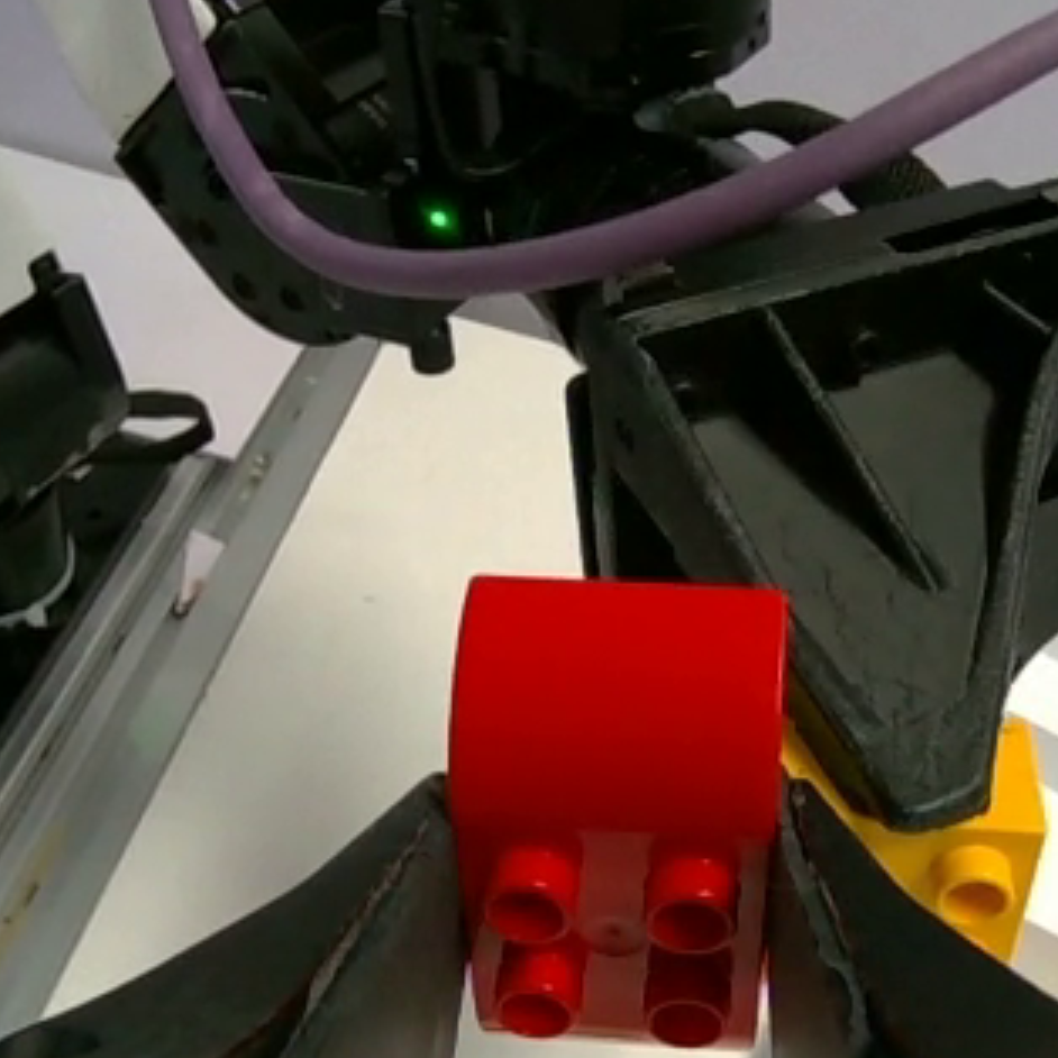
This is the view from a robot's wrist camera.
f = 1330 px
<question>If the camera image were flipped horizontally, on which side of the yellow lego at pixel x=968, y=870 would the red lego at pixel x=618, y=712 appear, right or left?</question>
<answer>right</answer>
<question>Keeping the yellow lego at pixel x=968, y=870 visible while masking the red lego at pixel x=618, y=712, from which side of the image should a card slide in: left or right?</question>
<answer>left</answer>
